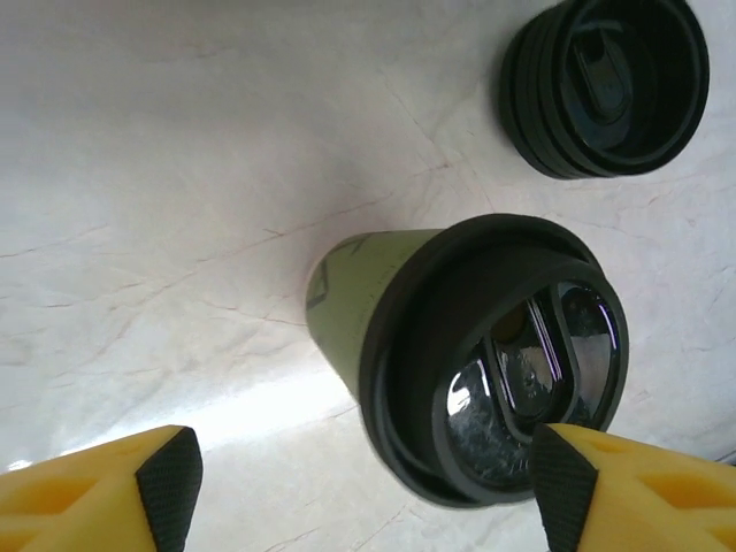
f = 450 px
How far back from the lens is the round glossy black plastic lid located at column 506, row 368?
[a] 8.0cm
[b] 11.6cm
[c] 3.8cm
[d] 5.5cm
[b] 11.6cm
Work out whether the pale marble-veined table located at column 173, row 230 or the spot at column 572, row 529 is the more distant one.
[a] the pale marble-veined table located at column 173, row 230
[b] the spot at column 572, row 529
[a] the pale marble-veined table located at column 173, row 230
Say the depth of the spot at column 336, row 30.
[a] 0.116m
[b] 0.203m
[b] 0.203m
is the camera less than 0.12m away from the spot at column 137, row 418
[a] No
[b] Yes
[a] No
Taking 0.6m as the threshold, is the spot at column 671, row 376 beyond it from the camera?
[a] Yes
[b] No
[b] No
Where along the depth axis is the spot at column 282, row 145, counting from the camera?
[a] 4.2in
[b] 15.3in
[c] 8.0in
[c] 8.0in
